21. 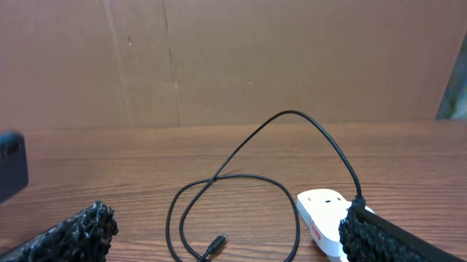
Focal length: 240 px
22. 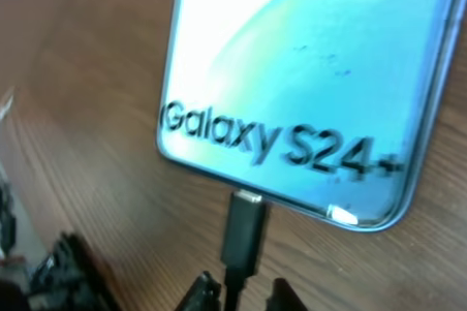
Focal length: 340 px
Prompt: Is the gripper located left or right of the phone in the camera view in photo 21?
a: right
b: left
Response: a

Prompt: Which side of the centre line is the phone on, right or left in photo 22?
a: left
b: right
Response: b

